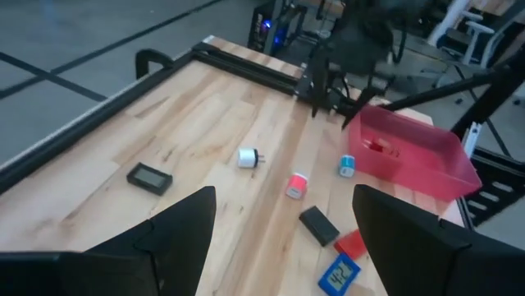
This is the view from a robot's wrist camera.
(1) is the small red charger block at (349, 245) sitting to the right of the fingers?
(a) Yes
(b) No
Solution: a
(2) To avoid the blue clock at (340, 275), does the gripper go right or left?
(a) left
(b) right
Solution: a
